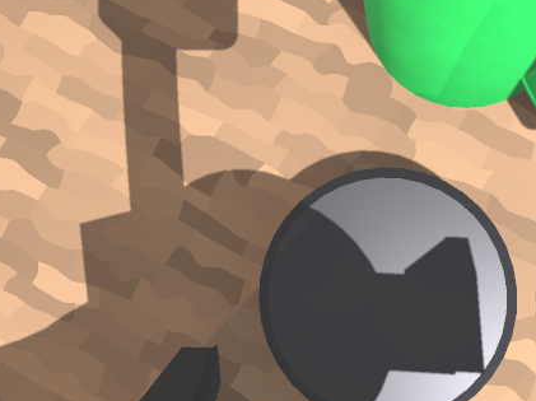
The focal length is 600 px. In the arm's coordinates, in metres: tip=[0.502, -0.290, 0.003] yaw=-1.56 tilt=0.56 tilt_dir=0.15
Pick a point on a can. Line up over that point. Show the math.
Can: at (387, 297)
Going straight down, the gripper lands at: (396, 323)
Offset right in the image ≈ -0.004 m
Offset up in the image ≈ 0.008 m
Image right, in the arm's axes = (cos(yaw), sin(yaw)) = (cos(-1.56), sin(-1.56)) = (0.011, -1.000)
Image up, in the arm's axes = (-sin(yaw), cos(yaw)) = (1.000, 0.011)
Move = offset right × image right + offset up × image up = -0.004 × (0.011, -1.000) + 0.008 × (1.000, 0.011) = (0.008, 0.004) m
New position = tip + move = (0.502, -0.290) + (0.008, 0.004) = (0.510, -0.286) m
Distance to move = √(0.008² + 0.004²) = 0.009 m
Lined up before the move (within 0.02 m)? 0.009 < 0.02, so yes
